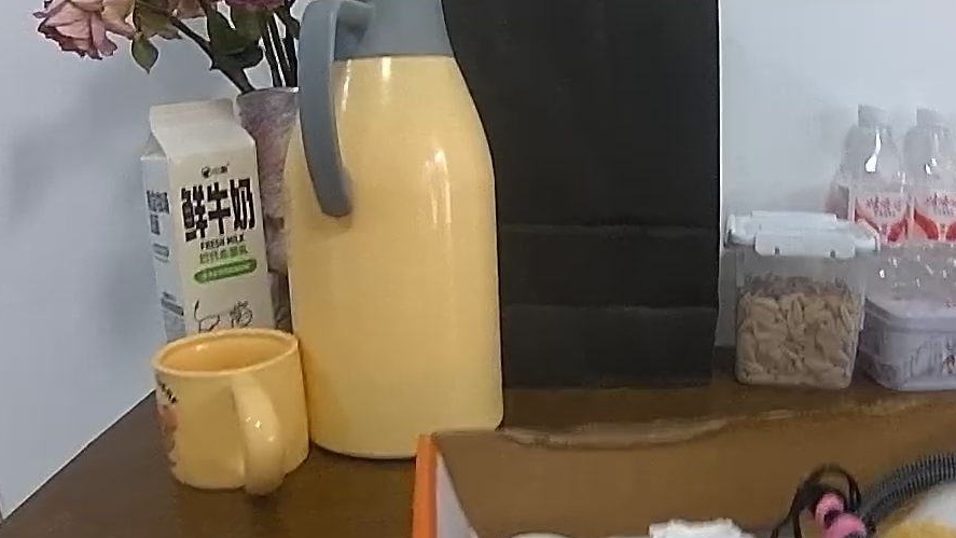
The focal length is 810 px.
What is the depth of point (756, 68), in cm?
66.2
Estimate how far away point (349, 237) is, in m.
0.47
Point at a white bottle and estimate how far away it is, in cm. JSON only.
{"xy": [933, 171], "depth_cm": 65.0}
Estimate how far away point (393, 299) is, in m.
0.48
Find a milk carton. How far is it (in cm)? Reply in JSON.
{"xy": [197, 162], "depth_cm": 53.9}
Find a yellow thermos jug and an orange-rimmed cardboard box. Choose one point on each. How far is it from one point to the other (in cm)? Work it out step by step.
Yellow thermos jug: at (389, 171), depth ≈ 46.0 cm
Orange-rimmed cardboard box: at (634, 468), depth ≈ 38.1 cm
Offset across the image ≈ 20.7 cm
Depth offset = 46.0 − 38.1 = 7.9 cm
Straight-line distance = √(offset across the image² + depth offset²) = √(20.7² + 7.9²) = 22.2 cm
